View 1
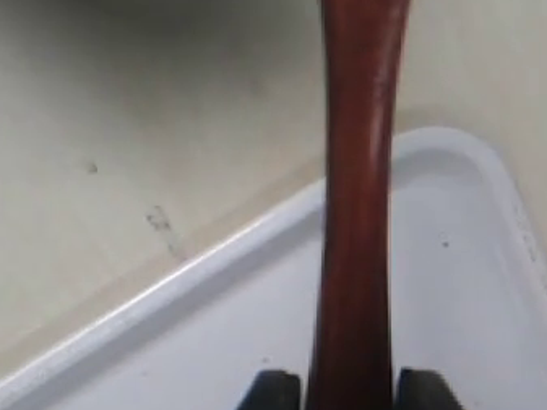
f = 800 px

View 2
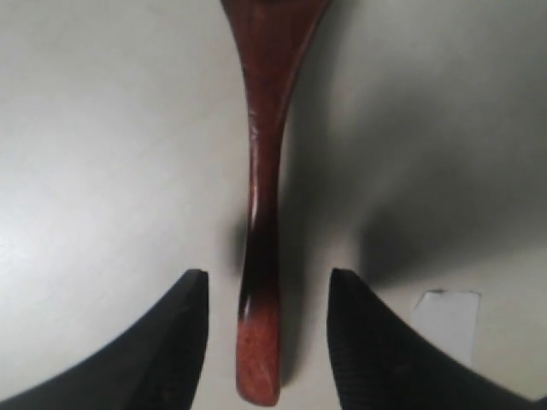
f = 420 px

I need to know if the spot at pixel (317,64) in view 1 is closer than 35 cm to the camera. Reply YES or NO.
YES.
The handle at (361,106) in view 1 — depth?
That's 9.4 cm.
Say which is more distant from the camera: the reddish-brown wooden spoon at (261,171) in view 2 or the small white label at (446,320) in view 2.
The small white label is further.
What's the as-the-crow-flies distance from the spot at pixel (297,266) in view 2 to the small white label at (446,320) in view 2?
Roughly 5.0 cm.
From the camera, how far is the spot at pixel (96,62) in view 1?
19.8 cm from the camera.
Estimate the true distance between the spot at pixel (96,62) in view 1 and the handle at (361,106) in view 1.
That's roughly 11.8 cm.
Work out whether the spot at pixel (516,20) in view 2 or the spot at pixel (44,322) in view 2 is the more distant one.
It's the spot at pixel (44,322) in view 2.
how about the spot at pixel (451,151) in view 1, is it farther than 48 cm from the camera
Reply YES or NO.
NO.
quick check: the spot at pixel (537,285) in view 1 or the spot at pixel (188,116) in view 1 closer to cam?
That's the spot at pixel (188,116) in view 1.
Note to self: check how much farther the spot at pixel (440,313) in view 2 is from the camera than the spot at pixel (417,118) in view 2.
That's about 2.3 cm.
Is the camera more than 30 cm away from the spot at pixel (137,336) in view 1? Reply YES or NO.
NO.
